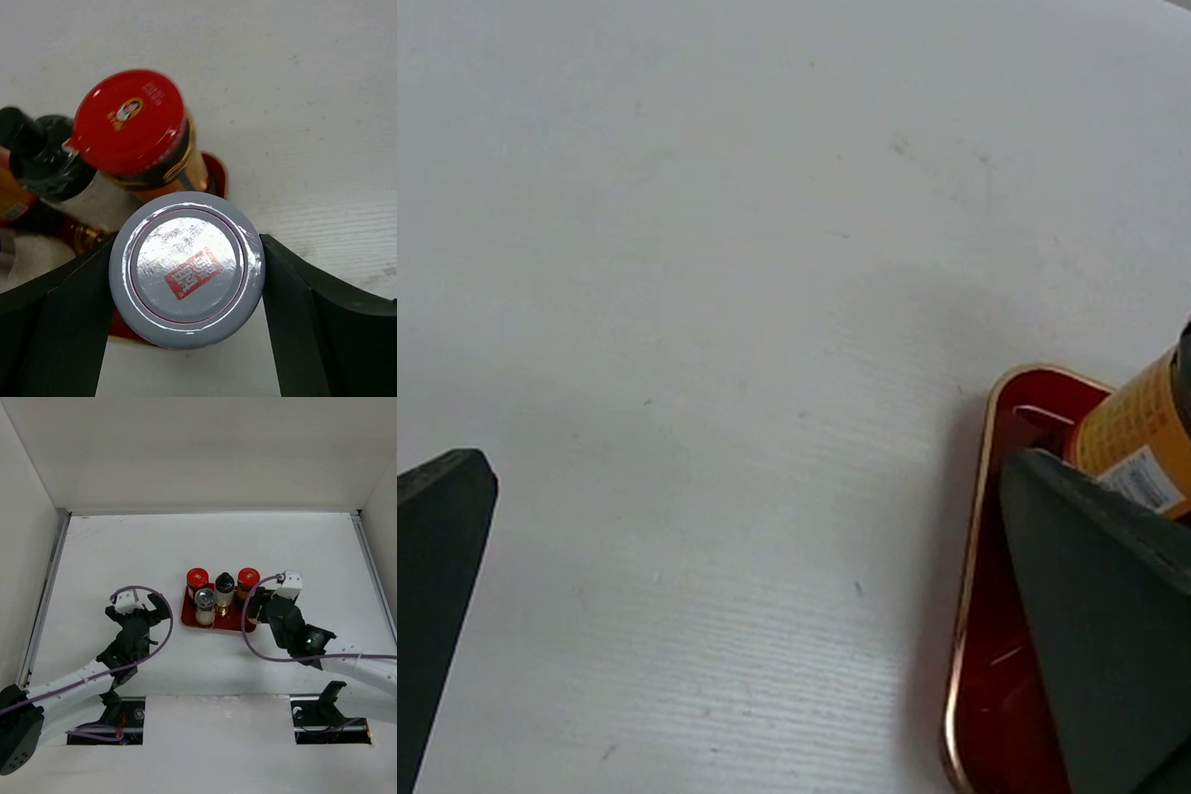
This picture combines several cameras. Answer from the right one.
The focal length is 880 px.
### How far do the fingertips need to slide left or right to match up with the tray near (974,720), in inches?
2.7 in to the right

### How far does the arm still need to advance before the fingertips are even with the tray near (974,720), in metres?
approximately 0.006 m

